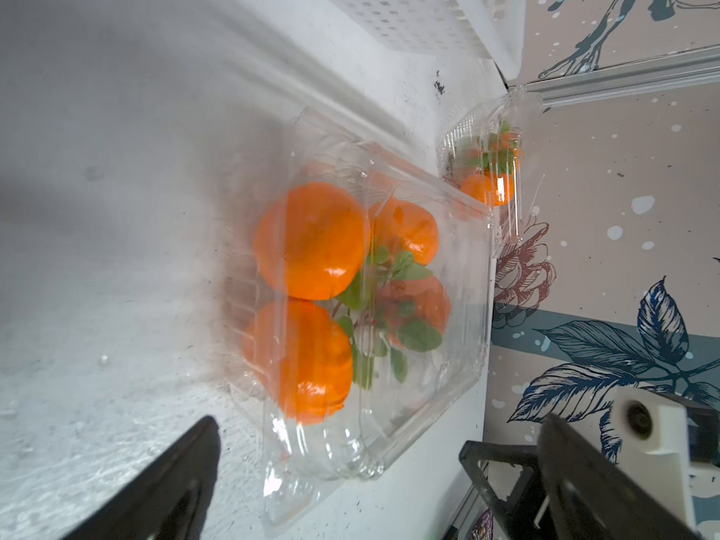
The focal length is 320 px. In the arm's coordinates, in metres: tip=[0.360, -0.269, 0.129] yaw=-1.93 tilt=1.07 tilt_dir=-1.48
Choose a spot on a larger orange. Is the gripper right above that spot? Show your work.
Larger orange: at (317, 257)
Where the gripper would land: (177, 350)
Error right in the picture ≈ 0.035 m
Error up in the picture ≈ 0.041 m
Picture right, in the arm's axes = (cos(yaw), sin(yaw)) = (cos(-1.93), sin(-1.93)) = (-0.352, -0.936)
Picture up, in the arm's axes = (-sin(yaw), cos(yaw)) = (0.936, -0.352)
Move = error right · picture right + error up · picture up = 0.035 · (-0.352, -0.936) + 0.041 · (0.936, -0.352) = (0.026, -0.047) m
New position = tip + move = (0.360, -0.269) + (0.026, -0.047) = (0.386, -0.316) m
Length of the move = √(0.026² + (-0.047)²) = 0.054 m
Lined up (within 0.02 m)? 0.054 ≥ 0.02, so no
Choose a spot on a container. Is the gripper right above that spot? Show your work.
Container: at (348, 363)
Where the gripper would land: (177, 350)
Error right in the picture ≈ 0.051 m
Error up in the picture ≈ -0.012 m
Picture right, in the arm's axes = (cos(yaw), sin(yaw)) = (cos(-1.93), sin(-1.93)) = (-0.352, -0.936)
Picture up, in the arm's axes = (-sin(yaw), cos(yaw)) = (0.936, -0.352)
Move = error right · picture right + error up · picture up = 0.051 · (-0.352, -0.936) + (-0.012) · (0.936, -0.352) = (-0.029, -0.044) m
New position = tip + move = (0.360, -0.269) + (-0.029, -0.044) = (0.331, -0.313) m
Length of the move = √((-0.029)² + (-0.044)²) = 0.053 m
Lined up (within 0.02 m)? 0.053 ≥ 0.02, so no
